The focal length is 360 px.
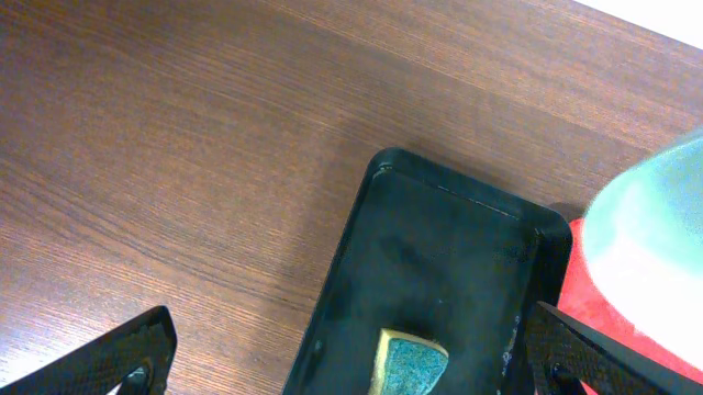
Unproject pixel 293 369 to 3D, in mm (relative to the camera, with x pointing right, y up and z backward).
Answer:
(-46, -135, -280)

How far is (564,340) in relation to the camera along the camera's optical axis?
0.079m

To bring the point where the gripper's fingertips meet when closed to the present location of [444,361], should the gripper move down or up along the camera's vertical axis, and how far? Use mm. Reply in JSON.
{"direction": "down", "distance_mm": 98}

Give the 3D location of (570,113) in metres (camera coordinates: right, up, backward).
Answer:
(0.232, 0.090, -0.376)

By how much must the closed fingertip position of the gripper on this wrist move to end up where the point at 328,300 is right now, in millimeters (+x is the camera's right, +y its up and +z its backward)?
(-19, -55, -217)

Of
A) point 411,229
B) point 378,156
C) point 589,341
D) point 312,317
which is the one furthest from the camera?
point 411,229

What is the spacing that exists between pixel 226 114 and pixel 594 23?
0.417 metres

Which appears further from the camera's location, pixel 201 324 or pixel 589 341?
pixel 201 324

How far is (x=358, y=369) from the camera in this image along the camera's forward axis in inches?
11.98

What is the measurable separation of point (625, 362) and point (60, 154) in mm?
404

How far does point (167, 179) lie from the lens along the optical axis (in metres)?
0.320

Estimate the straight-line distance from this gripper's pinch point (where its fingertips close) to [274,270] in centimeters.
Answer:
23.2

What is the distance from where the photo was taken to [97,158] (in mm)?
317

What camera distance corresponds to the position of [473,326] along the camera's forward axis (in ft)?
1.051

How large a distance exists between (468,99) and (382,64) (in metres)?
0.095

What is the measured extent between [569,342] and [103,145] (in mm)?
373

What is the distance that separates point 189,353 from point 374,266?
172 mm

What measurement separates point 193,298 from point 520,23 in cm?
43.4

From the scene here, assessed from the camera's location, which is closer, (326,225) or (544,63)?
(326,225)

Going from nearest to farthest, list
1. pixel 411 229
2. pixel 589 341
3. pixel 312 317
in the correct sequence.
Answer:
pixel 589 341 < pixel 312 317 < pixel 411 229

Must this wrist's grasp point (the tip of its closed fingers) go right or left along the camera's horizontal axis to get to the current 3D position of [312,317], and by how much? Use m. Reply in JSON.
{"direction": "left", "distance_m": 0.030}

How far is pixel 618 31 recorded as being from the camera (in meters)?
0.402

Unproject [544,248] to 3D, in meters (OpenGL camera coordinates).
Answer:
(0.177, -0.046, -0.327)

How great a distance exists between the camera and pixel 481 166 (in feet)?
1.165

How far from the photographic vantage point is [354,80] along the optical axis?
0.358m

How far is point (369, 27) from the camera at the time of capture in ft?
1.216

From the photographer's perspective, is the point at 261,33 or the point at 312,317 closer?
the point at 312,317
